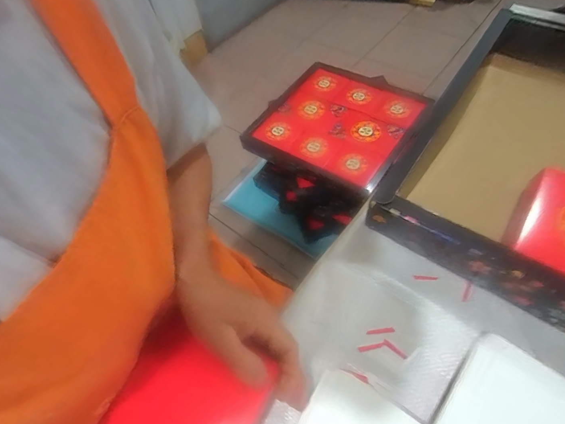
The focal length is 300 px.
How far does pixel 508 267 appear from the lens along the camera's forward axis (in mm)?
273

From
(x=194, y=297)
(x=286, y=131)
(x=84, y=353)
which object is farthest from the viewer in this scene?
(x=286, y=131)

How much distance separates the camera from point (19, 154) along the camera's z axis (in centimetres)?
13.1

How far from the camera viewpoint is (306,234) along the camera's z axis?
3.578 feet

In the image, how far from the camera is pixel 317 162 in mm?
838

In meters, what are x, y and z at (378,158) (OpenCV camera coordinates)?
(0.270, -0.150, 0.839)

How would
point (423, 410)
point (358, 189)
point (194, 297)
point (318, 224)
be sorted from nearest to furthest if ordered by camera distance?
point (194, 297) < point (423, 410) < point (358, 189) < point (318, 224)

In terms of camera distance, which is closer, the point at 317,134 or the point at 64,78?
the point at 64,78

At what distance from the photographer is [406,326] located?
304mm

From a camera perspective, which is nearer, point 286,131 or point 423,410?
point 423,410

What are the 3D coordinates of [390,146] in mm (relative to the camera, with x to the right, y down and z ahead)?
(307, -187, 857)

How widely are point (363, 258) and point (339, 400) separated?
14.6cm

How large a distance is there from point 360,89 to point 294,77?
106.0 centimetres

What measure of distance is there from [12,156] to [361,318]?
0.994 feet

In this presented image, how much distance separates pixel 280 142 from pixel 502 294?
0.70 m

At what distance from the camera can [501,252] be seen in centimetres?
27.5

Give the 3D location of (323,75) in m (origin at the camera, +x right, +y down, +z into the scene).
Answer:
(0.142, -0.470, 1.046)

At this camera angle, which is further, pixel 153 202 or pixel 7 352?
pixel 153 202

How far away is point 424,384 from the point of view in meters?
0.28

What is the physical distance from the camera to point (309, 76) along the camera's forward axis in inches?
42.30

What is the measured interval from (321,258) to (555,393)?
23.2 cm

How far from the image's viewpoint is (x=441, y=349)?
0.29m

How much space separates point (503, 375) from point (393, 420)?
4.21 inches
